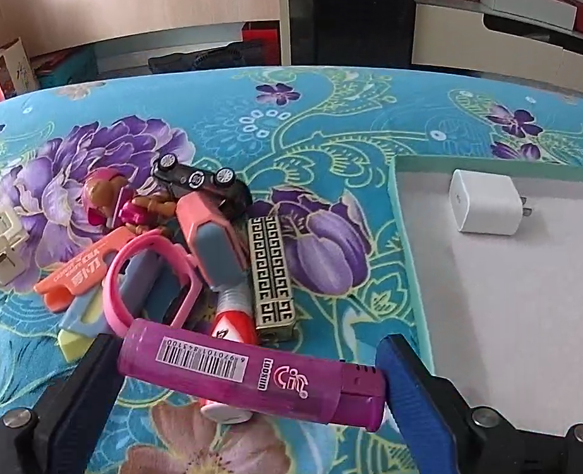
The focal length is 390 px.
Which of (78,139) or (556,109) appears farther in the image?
(556,109)

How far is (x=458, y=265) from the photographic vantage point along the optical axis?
221 mm

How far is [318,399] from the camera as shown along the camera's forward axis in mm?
101

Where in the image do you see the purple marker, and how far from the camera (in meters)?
[249, 375], 0.102 meters

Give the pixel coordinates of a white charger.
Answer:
(482,203)

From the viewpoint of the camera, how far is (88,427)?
77 millimetres

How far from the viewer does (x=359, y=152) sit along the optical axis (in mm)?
301

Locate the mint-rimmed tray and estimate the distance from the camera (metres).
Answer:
(413, 282), 0.185 metres

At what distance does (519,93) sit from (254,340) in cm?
41.6

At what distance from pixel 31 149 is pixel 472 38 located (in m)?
1.36

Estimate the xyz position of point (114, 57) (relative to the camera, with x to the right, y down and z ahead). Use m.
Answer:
(-0.781, -0.823, 1.486)

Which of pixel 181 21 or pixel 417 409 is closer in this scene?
pixel 417 409

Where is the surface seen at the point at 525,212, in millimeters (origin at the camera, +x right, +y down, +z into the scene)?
(163, -17, 234)

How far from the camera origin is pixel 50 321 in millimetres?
192

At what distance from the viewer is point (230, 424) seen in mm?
159

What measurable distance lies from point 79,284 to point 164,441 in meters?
0.10

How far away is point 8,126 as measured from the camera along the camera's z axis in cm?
36.5

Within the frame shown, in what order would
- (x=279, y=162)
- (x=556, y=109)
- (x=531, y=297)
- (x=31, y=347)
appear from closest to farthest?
1. (x=31, y=347)
2. (x=531, y=297)
3. (x=279, y=162)
4. (x=556, y=109)

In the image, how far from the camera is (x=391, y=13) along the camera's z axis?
1081 mm

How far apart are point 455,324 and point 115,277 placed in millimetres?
178
